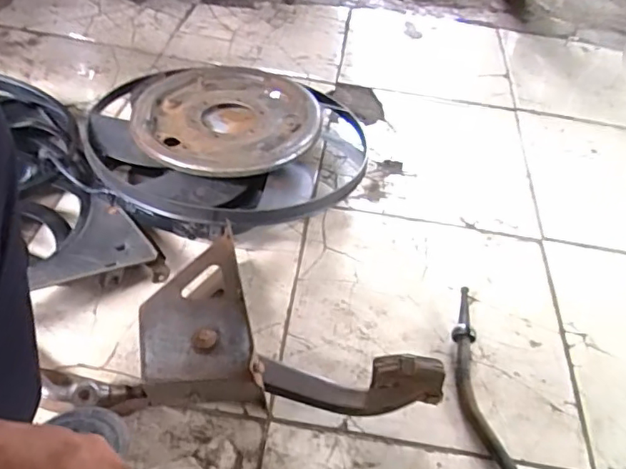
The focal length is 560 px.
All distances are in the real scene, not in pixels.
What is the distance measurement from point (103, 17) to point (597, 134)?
1085mm

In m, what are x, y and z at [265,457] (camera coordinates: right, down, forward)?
(-0.055, 0.258, 0.643)

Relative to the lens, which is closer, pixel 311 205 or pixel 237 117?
pixel 311 205

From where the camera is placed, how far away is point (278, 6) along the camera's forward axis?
1355mm

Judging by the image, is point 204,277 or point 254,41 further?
point 254,41

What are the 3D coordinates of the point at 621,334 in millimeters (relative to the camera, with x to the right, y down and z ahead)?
(432, 141, 780)

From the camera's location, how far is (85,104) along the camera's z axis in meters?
1.066

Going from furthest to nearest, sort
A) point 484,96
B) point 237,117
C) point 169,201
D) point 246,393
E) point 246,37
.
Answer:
1. point 246,37
2. point 484,96
3. point 237,117
4. point 169,201
5. point 246,393

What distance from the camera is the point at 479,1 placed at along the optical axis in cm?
138.5

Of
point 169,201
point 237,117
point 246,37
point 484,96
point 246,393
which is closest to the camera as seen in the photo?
point 246,393

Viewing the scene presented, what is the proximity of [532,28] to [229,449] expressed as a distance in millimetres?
1193

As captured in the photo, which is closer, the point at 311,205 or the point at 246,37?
the point at 311,205

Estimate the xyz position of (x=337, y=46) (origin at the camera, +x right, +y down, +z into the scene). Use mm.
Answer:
(56, -424, 1259)

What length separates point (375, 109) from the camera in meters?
1.123

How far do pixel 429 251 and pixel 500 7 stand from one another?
0.816 m

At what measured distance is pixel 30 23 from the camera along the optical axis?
1188 millimetres

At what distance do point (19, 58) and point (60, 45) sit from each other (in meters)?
0.094

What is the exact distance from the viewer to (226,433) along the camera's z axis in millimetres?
660

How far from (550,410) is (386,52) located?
85.8cm

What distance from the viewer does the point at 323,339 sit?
2.482ft

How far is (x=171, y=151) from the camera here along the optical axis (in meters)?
0.816

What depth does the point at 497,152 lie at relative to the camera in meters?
1.046

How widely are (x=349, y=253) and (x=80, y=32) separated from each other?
32.21 inches
